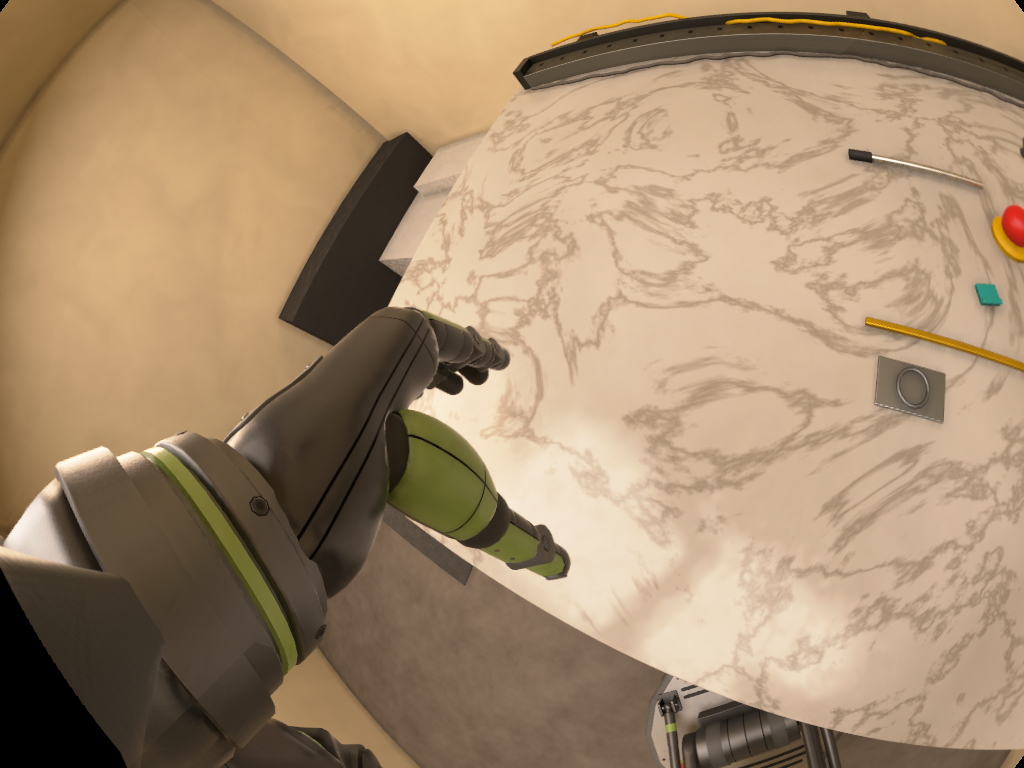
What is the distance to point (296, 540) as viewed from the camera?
6.1 centimetres

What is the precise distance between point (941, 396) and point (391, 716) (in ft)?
6.951

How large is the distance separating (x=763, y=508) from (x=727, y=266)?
309 millimetres

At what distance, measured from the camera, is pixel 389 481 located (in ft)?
0.308

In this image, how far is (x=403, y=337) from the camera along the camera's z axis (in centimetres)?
11.7

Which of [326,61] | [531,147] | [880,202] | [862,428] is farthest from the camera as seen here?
[326,61]

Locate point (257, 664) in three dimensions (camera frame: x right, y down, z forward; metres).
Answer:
(-0.043, 0.047, 0.041)

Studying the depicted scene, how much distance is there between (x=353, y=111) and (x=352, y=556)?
8.250ft

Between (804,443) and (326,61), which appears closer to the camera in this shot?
(804,443)

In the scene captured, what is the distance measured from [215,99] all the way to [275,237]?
2.899ft

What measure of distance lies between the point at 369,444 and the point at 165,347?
2.066m

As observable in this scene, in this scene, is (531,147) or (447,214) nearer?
(531,147)

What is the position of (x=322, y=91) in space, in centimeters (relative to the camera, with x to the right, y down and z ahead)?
(-108.5, -167.5, 154.0)

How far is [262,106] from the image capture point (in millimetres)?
1327

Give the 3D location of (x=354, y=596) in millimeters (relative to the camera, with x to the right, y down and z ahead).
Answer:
(-801, 1081, 1618)

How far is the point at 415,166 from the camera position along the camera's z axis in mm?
1884

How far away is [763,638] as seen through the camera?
271 millimetres

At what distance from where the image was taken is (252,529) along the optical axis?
0.169 feet

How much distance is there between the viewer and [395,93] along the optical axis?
147.7 centimetres

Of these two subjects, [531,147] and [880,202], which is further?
[531,147]

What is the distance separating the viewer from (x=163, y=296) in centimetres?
125.0

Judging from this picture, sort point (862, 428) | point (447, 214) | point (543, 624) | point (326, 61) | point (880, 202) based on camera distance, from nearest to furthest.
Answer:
point (862, 428) < point (880, 202) < point (447, 214) < point (543, 624) < point (326, 61)

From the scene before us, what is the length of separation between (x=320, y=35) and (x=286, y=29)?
0.226 m
